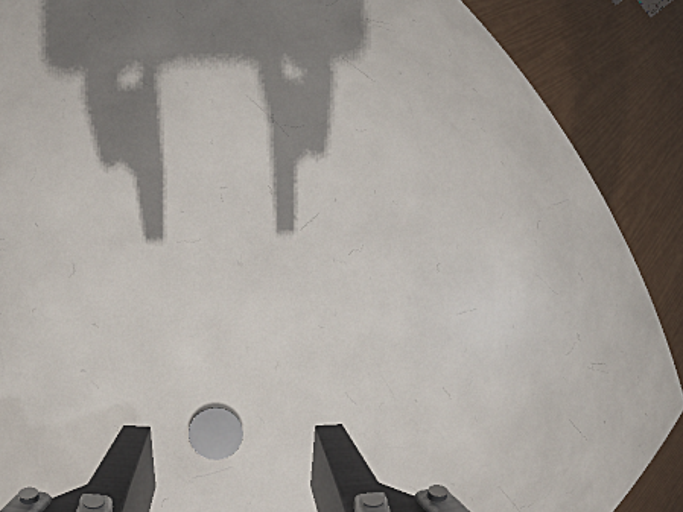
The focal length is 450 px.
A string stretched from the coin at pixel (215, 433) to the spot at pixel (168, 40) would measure 20.7 centimetres.
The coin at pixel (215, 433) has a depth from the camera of 18.7 centimetres.
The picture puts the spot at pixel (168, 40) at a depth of 21.7 centimetres.
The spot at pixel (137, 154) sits 20.1 centimetres from the camera.
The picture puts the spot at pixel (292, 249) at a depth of 21.4 centimetres.
